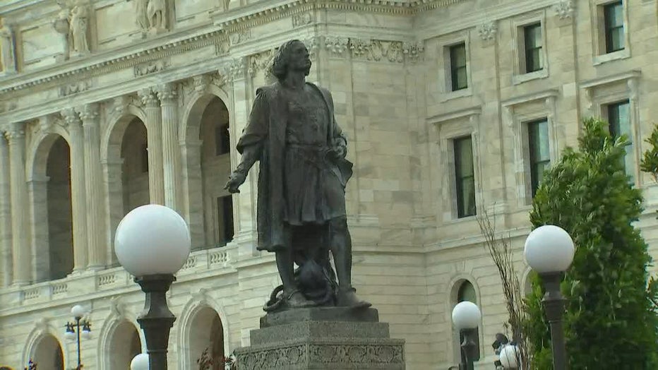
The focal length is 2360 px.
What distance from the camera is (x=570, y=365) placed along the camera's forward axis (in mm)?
32438

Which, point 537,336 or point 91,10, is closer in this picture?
point 537,336

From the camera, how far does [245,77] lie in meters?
67.8

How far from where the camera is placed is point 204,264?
7181 cm

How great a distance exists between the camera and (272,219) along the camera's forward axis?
871 inches

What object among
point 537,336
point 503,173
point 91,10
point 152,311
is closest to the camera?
point 152,311

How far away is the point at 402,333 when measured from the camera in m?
66.7

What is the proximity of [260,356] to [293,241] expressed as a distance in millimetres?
1258

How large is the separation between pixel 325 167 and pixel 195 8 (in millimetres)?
50373

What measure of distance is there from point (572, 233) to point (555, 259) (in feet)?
35.8

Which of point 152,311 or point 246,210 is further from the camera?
point 246,210

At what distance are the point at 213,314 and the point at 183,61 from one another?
8030 mm

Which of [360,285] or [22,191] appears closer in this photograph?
[360,285]

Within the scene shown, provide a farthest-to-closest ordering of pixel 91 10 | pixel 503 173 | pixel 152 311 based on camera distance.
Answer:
pixel 91 10 → pixel 503 173 → pixel 152 311

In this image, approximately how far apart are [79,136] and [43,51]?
149 inches

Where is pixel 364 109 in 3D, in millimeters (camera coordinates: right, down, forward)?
(997, -2123, 65938)

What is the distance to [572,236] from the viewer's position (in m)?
33.6

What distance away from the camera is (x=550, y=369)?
32.6m

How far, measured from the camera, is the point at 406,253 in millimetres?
66812

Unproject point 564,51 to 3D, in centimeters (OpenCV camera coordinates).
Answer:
(623, -354, 6238)

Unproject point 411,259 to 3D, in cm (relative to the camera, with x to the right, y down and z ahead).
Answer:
(236, 212, 6700)

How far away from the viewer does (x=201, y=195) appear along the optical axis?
73.1 meters

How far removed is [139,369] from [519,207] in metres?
30.5
